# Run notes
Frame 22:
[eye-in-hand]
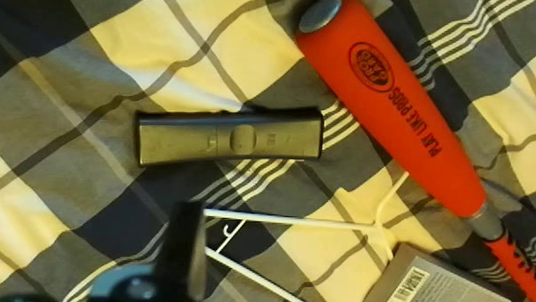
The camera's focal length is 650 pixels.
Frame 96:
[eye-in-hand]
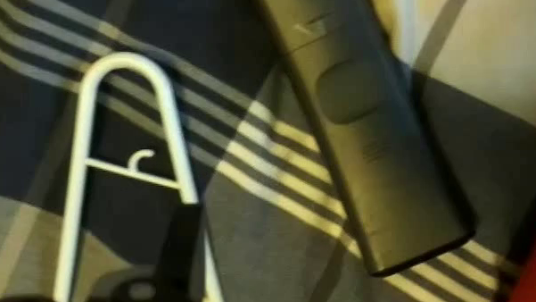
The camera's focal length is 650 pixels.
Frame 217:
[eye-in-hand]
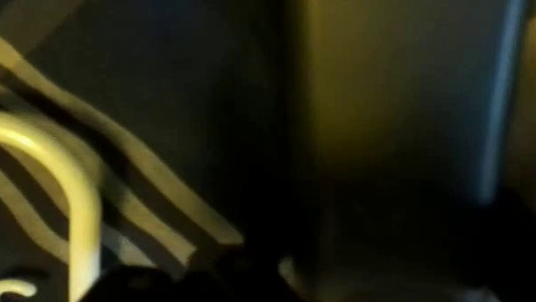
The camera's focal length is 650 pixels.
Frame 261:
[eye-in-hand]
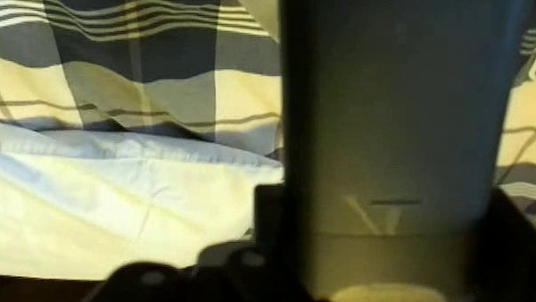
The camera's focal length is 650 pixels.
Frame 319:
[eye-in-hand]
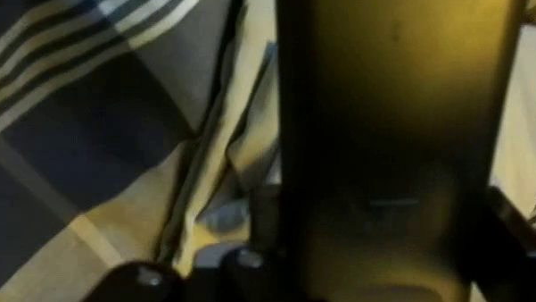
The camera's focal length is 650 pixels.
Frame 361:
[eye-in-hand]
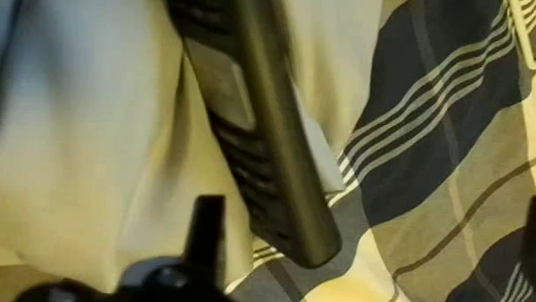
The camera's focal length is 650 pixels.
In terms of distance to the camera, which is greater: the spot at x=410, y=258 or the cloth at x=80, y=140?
the spot at x=410, y=258
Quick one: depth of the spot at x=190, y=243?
0.134 m
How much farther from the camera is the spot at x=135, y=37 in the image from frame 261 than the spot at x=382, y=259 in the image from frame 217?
0.426 m
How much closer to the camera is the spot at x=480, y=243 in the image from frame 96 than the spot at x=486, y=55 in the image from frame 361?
0.114 m
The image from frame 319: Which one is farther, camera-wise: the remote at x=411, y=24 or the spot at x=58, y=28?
the spot at x=58, y=28
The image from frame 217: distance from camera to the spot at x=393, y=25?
0.118 m
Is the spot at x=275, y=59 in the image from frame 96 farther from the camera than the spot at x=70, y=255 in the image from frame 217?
yes
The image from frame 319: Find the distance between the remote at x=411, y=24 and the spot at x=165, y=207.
0.235 m
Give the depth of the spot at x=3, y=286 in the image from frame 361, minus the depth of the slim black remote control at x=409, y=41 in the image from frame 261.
0.168 m
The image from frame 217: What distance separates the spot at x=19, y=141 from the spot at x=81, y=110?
0.015 m
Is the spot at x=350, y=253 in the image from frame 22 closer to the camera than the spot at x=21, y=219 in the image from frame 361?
no
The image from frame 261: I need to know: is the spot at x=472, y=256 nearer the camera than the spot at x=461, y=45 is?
no
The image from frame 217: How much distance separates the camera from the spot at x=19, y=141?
0.139 m
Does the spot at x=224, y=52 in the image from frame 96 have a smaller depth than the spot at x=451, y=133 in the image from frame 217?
no
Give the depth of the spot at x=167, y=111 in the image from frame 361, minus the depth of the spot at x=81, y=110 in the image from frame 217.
0.088 m
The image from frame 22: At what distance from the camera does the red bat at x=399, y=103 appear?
0.634 m
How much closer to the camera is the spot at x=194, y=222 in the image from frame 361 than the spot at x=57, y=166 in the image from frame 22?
0.470 m
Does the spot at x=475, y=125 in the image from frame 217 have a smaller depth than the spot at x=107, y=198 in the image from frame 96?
yes
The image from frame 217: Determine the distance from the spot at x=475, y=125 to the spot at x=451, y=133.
0.005 m
